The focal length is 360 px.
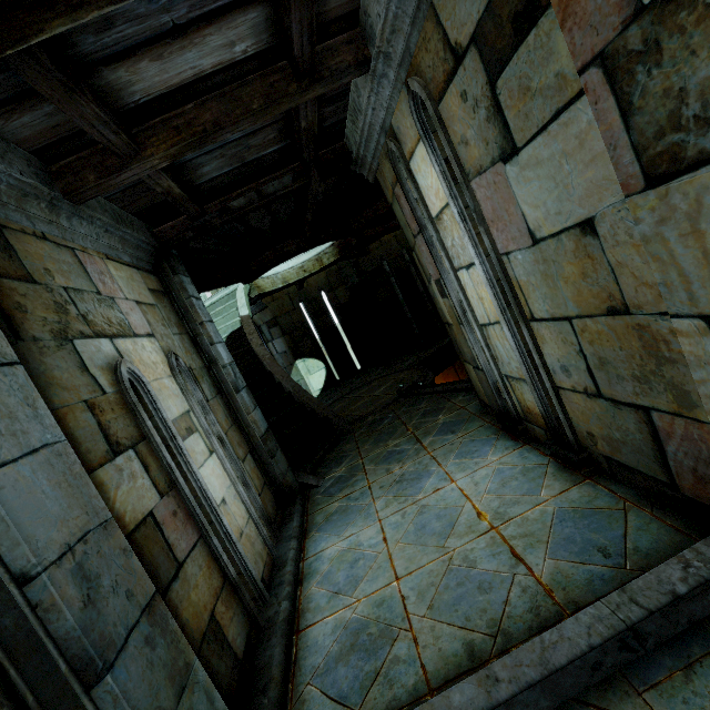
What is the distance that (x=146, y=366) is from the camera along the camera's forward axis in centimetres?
331

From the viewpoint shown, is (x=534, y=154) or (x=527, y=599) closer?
(x=534, y=154)

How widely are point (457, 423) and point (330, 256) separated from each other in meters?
6.91

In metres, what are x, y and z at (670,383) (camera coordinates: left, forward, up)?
(-1.77, 2.00, -0.16)

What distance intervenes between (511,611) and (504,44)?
135 inches

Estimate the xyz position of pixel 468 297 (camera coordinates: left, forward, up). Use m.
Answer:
(-1.27, 3.95, 0.64)

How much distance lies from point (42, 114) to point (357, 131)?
3015 millimetres

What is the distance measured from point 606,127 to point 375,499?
4083 millimetres

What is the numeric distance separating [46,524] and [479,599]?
8.55 ft

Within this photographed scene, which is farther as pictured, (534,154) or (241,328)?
(241,328)

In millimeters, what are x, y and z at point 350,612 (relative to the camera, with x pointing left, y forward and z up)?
(41, 2920, -2122)

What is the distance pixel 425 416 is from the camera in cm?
631

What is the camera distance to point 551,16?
65.7 inches

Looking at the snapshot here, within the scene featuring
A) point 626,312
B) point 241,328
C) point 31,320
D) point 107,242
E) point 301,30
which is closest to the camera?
point 626,312

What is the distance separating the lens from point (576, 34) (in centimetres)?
160

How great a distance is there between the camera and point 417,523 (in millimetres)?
3611

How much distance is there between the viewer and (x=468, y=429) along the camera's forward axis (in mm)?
5043

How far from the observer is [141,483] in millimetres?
2494

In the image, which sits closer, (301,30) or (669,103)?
(669,103)

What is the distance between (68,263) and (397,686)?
12.8ft

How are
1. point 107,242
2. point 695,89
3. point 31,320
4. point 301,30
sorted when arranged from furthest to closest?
1. point 107,242
2. point 301,30
3. point 31,320
4. point 695,89

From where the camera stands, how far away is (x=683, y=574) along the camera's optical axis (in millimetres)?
1909

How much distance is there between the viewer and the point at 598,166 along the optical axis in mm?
1801
